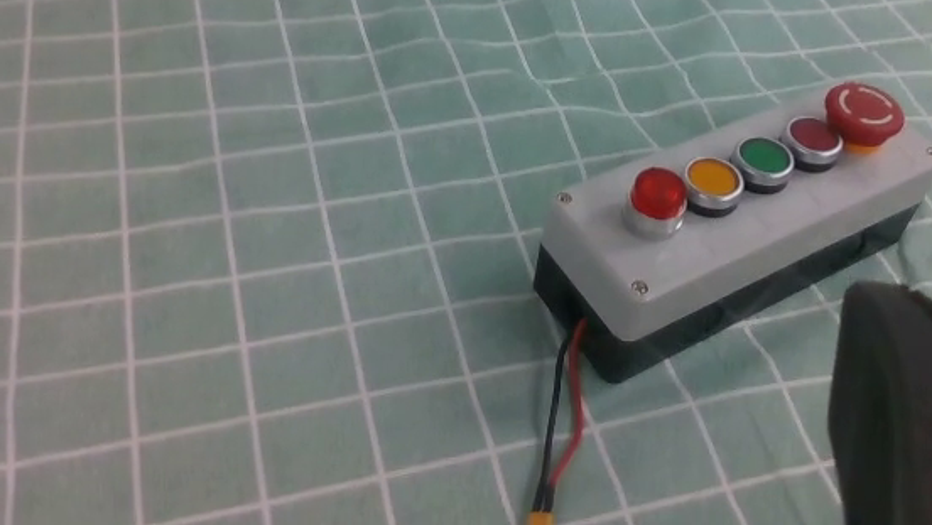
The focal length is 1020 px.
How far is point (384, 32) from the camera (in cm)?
64.9
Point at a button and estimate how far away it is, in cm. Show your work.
Location: (715, 181)
Edge pixels: (688, 187), (742, 187)
Size in the image = 742 − 688 = 54 px
Actual size ≈ 2.6 cm
Depth = focal length × actual size / size in the image = 1020 × 2.6 / 54 = 49.1 cm
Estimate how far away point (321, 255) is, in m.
0.517
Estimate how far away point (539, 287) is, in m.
0.506
